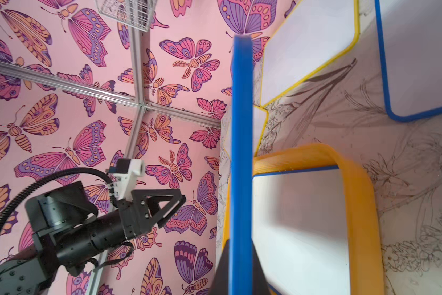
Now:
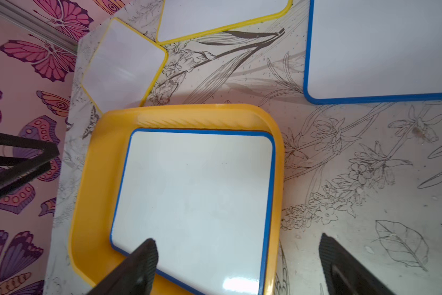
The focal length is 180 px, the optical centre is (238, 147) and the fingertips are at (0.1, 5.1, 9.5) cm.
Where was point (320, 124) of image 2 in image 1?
[417, 143]
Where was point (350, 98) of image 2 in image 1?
out of view
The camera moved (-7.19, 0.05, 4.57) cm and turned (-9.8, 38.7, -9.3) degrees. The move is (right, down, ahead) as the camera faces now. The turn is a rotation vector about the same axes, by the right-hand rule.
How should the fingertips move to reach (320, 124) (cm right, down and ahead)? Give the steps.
Same point in image 1: (417, 143)
Lens distortion: small
Without the rotation = (417, 143) rotated by (9.8, -38.7, 9.3) degrees = (259, 129)
Shift in x = 259 - 320 = -61 px
Pixels from centre = 259 - 238 = 21 px
Depth = (focal length * move right - pixels from centre * move ahead) / shift = (180 * (-7.19) - 21 * 4.57) / (-61) = (-1294.2 - 95.97) / (-61) = -1390.17 / (-61) = 22.8 cm
Right of the camera: about 10.5 cm
Down from the camera: about -2.6 cm
Offset = (right, down, depth) - fingertips = (10.5, -2.6, 22.8) - (0.1, 5.1, 9.5) = (10.4, -7.7, 13.3) cm
Would closing now pinch that exact spot? no
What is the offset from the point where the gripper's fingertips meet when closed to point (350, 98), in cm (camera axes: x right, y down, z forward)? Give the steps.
Same point in image 1: out of view, so can't triangulate
Estimated depth: about 21.5 cm
Right of the camera: about 13.5 cm
Down from the camera: about -5.4 cm
Offset = (right, down, depth) - fingertips = (13.5, -5.4, 21.5) - (0.1, 5.1, 9.5) = (13.4, -10.5, 12.0) cm
Would closing now pinch that exact spot? no
